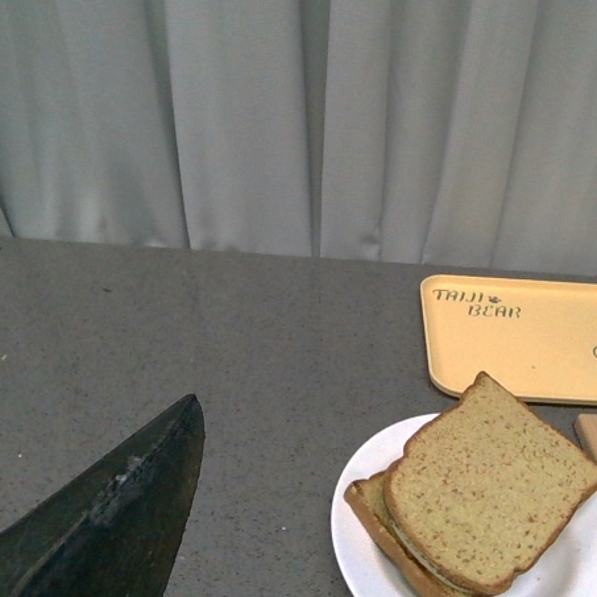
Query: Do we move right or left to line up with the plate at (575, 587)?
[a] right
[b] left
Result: a
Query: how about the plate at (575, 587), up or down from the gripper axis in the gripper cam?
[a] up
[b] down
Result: b
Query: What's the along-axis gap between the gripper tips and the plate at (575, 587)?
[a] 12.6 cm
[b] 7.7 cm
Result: a
